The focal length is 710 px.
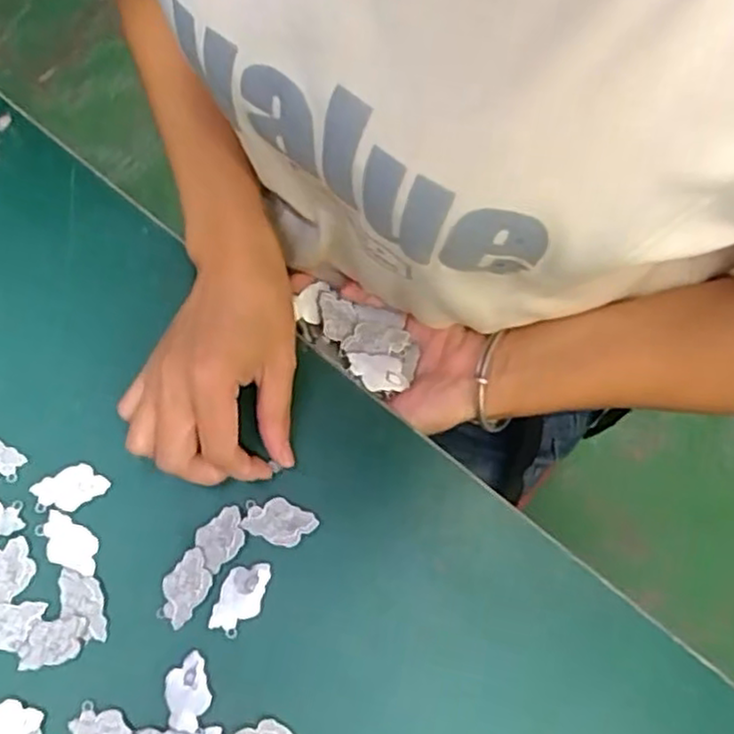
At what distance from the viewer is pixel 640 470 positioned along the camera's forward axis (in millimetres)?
1091

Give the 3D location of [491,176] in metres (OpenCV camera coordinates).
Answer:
(0.039, -0.060, 0.221)

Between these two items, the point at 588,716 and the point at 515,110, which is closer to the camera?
the point at 515,110

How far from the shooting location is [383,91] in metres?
0.22

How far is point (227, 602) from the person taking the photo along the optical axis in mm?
356

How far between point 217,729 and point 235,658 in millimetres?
32

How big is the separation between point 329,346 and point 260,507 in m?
0.10

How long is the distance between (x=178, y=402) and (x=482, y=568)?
0.18 meters

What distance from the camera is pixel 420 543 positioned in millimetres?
374

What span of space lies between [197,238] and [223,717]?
0.24 meters

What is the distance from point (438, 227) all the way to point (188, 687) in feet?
0.83

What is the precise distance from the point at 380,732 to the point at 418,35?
306 millimetres

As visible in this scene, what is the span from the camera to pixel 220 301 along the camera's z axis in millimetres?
343

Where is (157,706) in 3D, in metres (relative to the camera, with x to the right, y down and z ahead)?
(-0.102, 0.165, 0.344)

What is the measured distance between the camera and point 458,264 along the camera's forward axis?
0.27 metres

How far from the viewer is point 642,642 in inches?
13.80

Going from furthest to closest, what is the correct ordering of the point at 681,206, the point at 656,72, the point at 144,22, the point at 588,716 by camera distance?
the point at 144,22
the point at 588,716
the point at 681,206
the point at 656,72

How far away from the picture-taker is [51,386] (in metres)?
0.40

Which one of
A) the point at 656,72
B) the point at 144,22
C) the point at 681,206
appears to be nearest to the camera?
the point at 656,72

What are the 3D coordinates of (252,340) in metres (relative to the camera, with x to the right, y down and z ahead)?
(-0.055, -0.013, 0.341)

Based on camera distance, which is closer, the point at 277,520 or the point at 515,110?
the point at 515,110

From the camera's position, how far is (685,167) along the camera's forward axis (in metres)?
0.21
